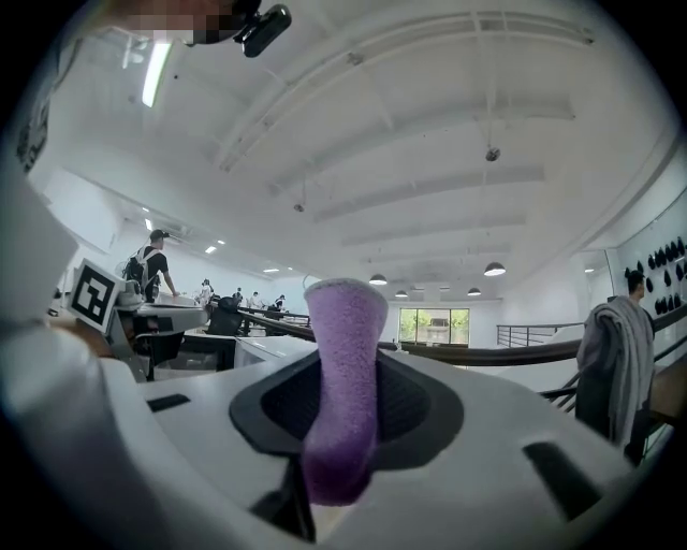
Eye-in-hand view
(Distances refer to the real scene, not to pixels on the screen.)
I'm wondering how far the spot at [386, 218] is from the spot at [298, 223]. No need to be exact. -> approximately 2.3 m
Depth of the spot at [303, 143] from the viewer? No need to be exact. -> approximately 2.2 m
Quick check: how far is the spot at [286, 241] from the spot at [440, 188]? No need to be exact. -> approximately 3.7 m
how far away is the spot at [438, 256] from the camera in this shot
No need to be exact. -> approximately 4.7 m
How far is the spot at [286, 241] from where the picture was taken? No need to be exact. -> approximately 3.9 m
The spot at [298, 223] or the spot at [440, 188], farther from camera? -> the spot at [298, 223]
Could you estimate how far the spot at [386, 218] is from the camera? No need to be exact. -> approximately 3.9 m
How far away from the viewer does the spot at [368, 251] sit? No need to be exact. -> approximately 5.4 m
